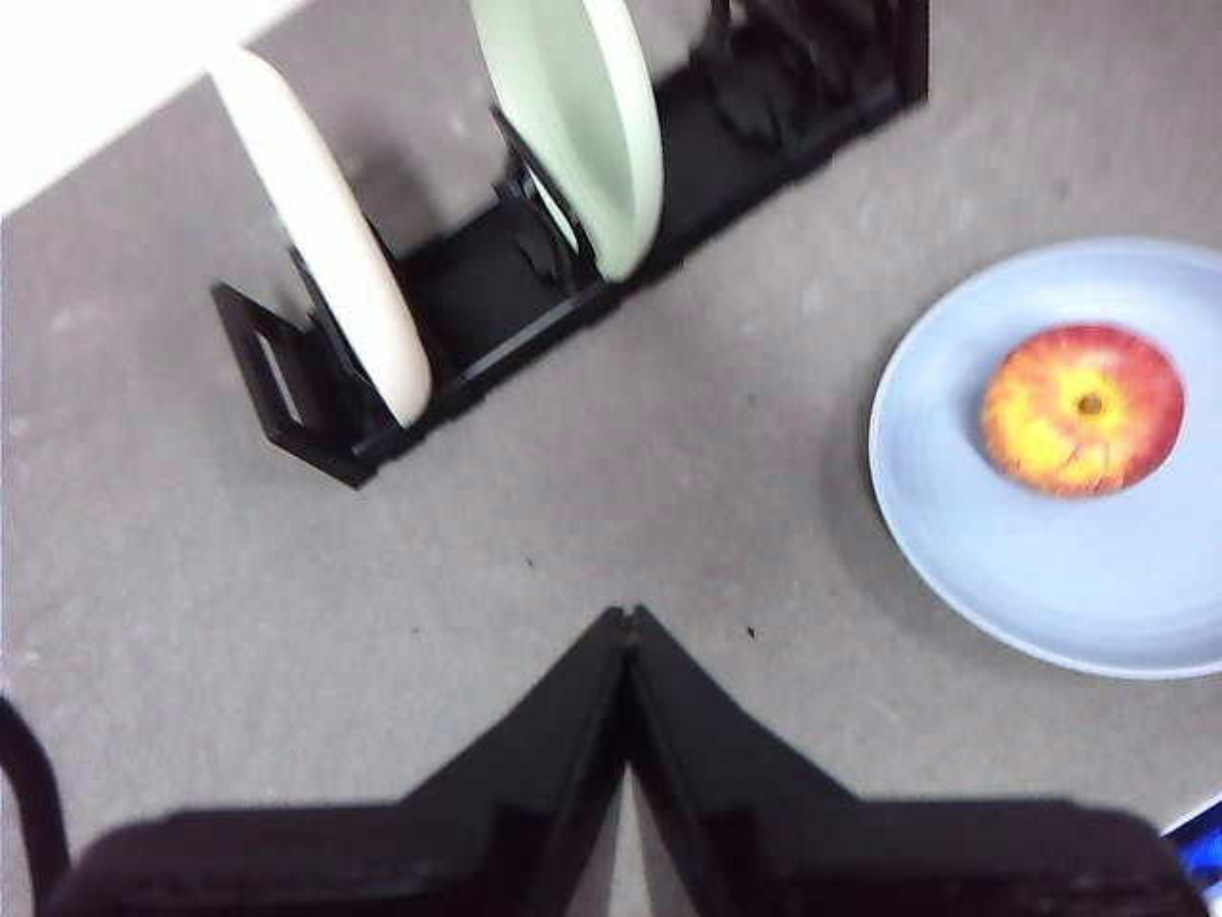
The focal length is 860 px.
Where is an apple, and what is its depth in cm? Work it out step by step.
Position in the image: (1083, 402)
Edge pixels: (1081, 325), (1081, 495)
Apparent size = 495 − 325 = 170 px
Real size ≈ 7.3 cm
Depth = focal length × real size ÷ apparent size = 860 × 7.3 ÷ 170 = 36.9 cm
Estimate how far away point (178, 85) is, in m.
0.713
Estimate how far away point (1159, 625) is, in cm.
35.6
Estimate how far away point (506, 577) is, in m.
0.462
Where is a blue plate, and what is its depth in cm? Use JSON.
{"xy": [1096, 583], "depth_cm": 37.0}
